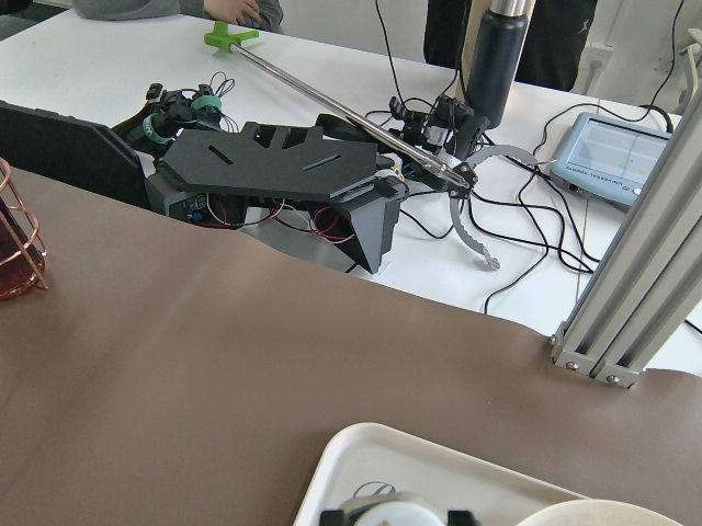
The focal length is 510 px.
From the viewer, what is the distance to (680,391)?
419 millimetres

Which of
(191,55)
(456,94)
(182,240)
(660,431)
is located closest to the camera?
(660,431)

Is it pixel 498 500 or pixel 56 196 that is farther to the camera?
pixel 56 196

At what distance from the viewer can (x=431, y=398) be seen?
0.410 metres

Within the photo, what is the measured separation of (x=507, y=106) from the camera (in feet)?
3.102

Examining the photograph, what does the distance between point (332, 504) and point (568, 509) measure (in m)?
0.155

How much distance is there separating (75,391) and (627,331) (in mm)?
432

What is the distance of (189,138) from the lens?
0.619 meters

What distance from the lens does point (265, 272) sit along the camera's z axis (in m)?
0.499

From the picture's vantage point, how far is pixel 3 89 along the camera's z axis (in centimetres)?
92.8

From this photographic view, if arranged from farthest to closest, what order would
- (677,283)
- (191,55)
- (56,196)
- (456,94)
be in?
1. (191,55)
2. (456,94)
3. (56,196)
4. (677,283)

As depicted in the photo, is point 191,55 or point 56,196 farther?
point 191,55

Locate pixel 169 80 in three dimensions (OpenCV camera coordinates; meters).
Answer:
(-0.349, -0.346, 0.967)

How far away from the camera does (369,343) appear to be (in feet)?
1.459

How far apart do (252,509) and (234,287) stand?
8.02 inches

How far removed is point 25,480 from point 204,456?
0.124 m

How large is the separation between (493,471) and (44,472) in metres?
0.320

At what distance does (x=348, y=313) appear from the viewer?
467mm

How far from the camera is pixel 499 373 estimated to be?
42.8cm

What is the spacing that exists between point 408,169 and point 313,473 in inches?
19.30

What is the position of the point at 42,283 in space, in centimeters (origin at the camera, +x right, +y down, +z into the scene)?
(-28.9, 2.0, 47.2)

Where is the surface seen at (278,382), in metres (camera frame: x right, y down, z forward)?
(-0.061, 0.100, 0.416)

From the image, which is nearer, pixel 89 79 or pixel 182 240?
pixel 182 240
